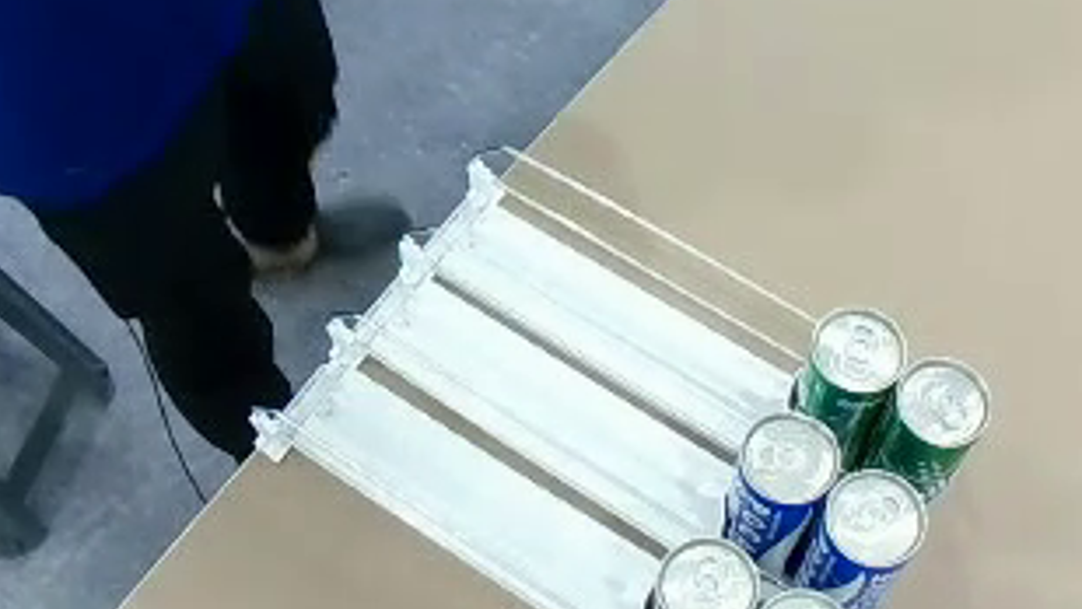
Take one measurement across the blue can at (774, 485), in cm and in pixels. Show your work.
Real span ≈ 4.6 cm
Endpoints: (737, 465), (817, 509)
Span in the image = sqrt((817 - 737)^2 + (509 - 465)^2) = 91 px
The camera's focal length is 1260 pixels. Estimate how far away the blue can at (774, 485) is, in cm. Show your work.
Distance from the camera = focal length * real span / span in the image = 1260 * 4.6 / 91 = 63.7 cm
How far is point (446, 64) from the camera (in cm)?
197.3
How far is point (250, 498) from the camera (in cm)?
76.7
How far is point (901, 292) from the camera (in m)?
0.836
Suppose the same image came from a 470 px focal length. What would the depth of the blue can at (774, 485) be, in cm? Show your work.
Distance from the camera = focal length * real span / span in the image = 470 * 4.6 / 91 = 23.8 cm
